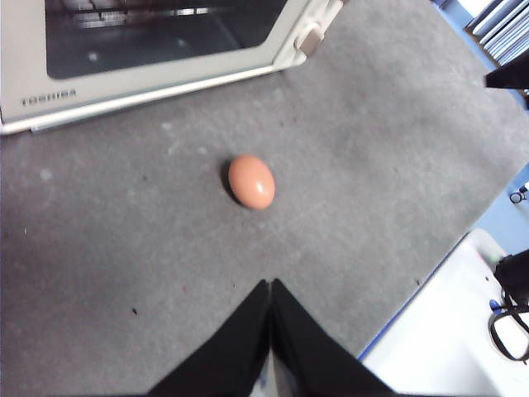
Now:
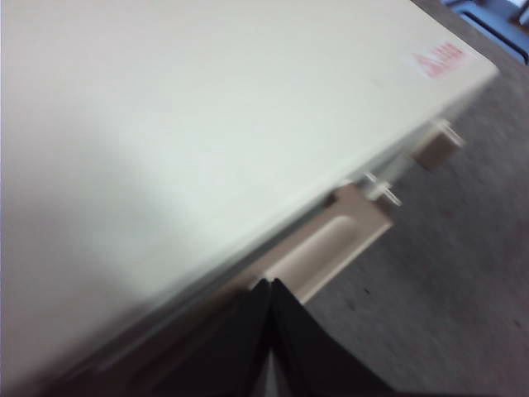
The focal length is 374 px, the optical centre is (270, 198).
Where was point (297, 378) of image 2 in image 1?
on the gripper
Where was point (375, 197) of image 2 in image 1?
[308, 33]
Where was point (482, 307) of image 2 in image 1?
[372, 153]
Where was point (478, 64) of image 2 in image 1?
out of view
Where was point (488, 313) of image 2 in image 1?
[376, 158]
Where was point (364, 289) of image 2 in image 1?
[291, 118]
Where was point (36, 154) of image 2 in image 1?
out of view
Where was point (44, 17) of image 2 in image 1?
out of view
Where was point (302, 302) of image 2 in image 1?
on the gripper
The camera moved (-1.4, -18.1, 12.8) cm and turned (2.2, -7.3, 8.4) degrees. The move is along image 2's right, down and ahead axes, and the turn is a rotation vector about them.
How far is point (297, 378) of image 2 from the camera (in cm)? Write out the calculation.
Same point in image 1: it moves with the camera, so can't triangulate
Depth ~ 7.0 cm
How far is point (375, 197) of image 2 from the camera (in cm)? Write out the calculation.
Same point in image 1: (308, 33)
Lens distortion: small
Corrected for the turn = (308, 33) rotated by (-2.2, 7.3, -8.4) degrees = (332, 40)
Disparity in y = 40 - 197 = -157 px
Pixels from centre = 40 - 198 = -158 px
Depth = (focal length * move down - pixels from centre * move ahead) / disparity = (374 * (-18.1) - (-158) * 12.8) / (-157) = (-6769.4 - (-2022.4)) / (-157) = -4747 / (-157) = 30.2 cm
